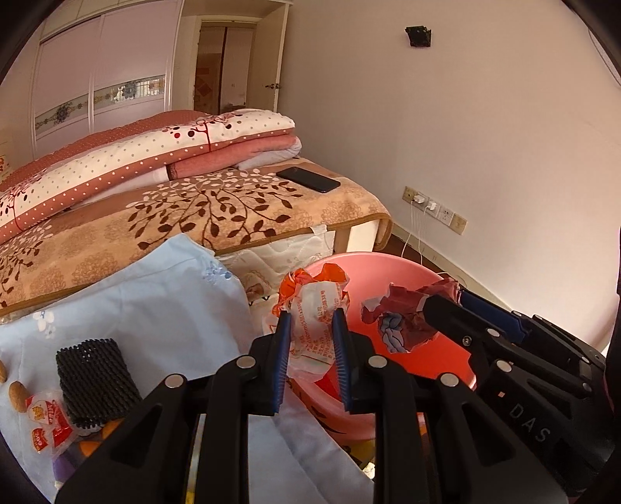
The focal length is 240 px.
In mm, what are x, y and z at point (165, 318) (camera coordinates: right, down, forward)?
(-168, 72, 231)

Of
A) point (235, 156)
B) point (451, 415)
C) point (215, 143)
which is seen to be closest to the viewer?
point (451, 415)

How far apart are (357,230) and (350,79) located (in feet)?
4.801

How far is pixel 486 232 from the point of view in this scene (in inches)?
37.18

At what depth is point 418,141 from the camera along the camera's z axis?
1131 millimetres

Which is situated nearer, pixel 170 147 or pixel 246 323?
pixel 246 323

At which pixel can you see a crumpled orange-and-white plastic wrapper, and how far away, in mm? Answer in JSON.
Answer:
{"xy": [314, 294], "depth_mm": 127}

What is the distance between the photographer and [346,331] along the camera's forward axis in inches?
3.92

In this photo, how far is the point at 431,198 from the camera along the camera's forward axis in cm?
117.6

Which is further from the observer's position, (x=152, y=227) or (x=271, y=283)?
(x=271, y=283)

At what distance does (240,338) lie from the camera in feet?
0.723

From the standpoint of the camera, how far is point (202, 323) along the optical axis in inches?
9.11

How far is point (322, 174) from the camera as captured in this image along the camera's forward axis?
617 millimetres

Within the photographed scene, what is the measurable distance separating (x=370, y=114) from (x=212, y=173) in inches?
48.63

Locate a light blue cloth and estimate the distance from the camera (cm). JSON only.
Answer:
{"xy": [155, 310], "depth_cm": 23.7}

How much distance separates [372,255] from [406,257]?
1.035 m

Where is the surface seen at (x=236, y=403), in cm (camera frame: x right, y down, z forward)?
(-2.2, 4.3, 5.8)

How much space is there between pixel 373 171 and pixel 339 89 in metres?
0.728

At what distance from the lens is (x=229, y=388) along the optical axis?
6.4 cm
